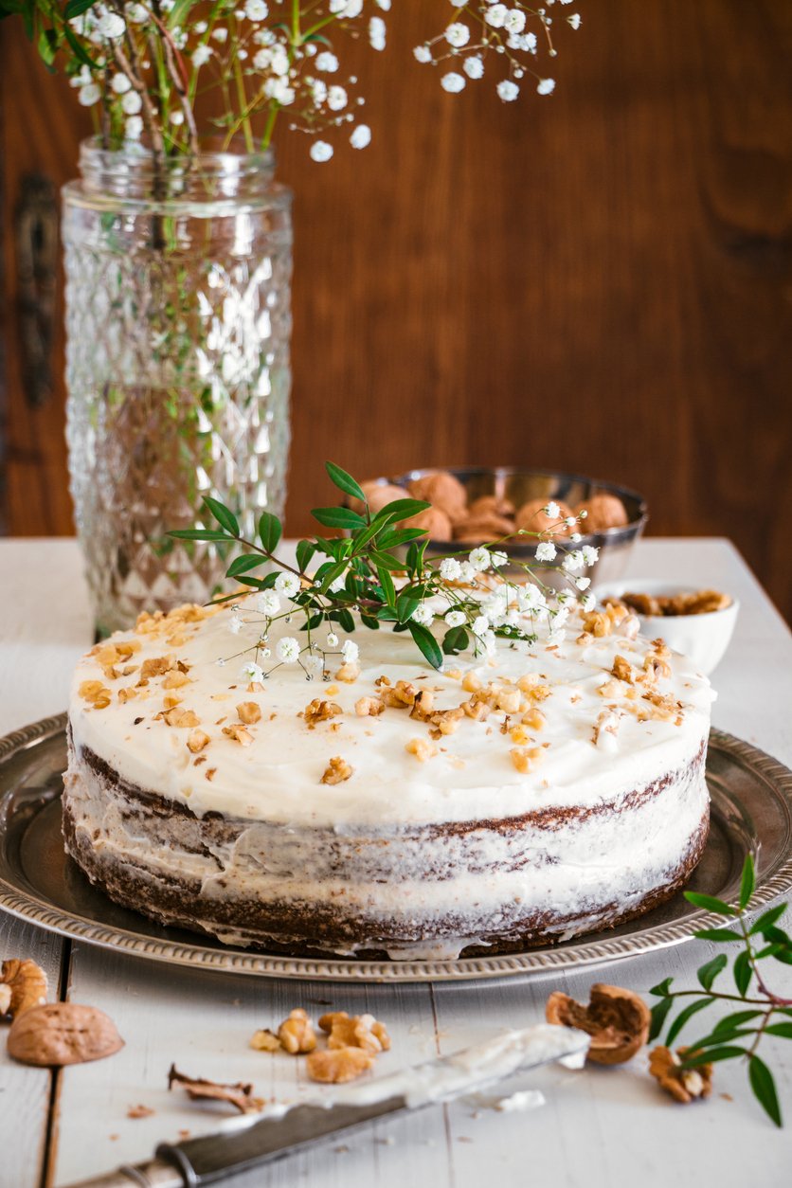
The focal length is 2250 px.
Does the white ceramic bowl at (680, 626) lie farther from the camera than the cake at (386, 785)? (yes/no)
yes
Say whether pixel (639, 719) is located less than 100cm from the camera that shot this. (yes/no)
yes
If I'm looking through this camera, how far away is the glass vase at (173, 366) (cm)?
106.7
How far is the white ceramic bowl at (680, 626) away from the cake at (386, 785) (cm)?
30.2
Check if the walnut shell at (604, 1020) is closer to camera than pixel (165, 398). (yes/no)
yes
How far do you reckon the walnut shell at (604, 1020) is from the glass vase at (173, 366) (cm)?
45.0
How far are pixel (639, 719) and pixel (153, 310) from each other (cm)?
37.4
